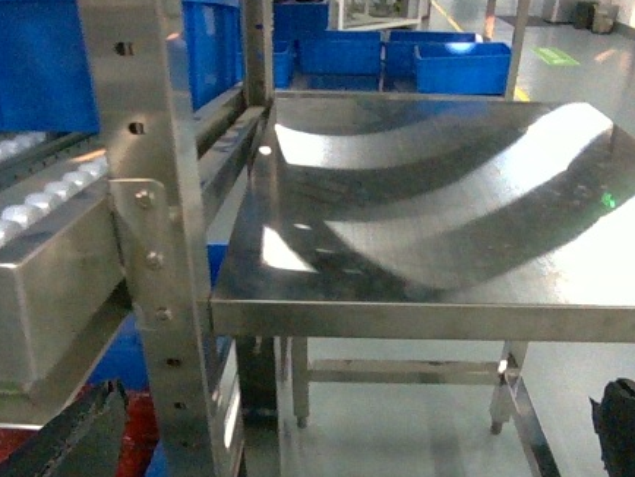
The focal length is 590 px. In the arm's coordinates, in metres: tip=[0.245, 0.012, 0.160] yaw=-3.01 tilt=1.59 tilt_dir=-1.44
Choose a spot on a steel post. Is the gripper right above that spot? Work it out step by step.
Steel post: at (155, 267)
Spot straight below the gripper: below the picture
Offset right in the picture ≈ -0.121 m
Offset up in the picture ≈ 0.293 m
Picture right, in the arm's axes = (cos(yaw), sin(yaw)) = (cos(-3.01), sin(-3.01)) = (-0.991, -0.131)
Picture up, in the arm's axes = (-sin(yaw), cos(yaw)) = (0.131, -0.991)
Move = offset right × picture right + offset up × picture up = -0.121 × (-0.991, -0.131) + 0.293 × (0.131, -0.991) = (0.158, -0.275) m
Target = tip + move = (0.245, 0.012) + (0.158, -0.275) = (0.403, -0.263) m
Length of the move = √(0.158² + (-0.275)²) = 0.317 m
Lined up (within 0.02 m)? 0.317 ≥ 0.02, so no
